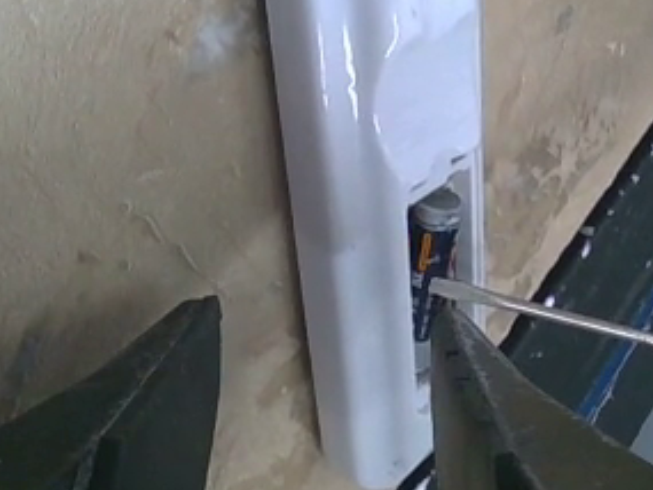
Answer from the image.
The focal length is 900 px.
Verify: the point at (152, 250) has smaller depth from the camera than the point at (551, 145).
yes
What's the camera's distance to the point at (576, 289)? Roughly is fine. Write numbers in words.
two hundred seventy-eight millimetres
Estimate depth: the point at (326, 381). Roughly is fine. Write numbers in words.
one hundred ninety millimetres
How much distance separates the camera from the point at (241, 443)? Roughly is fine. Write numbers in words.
one hundred eighty-seven millimetres
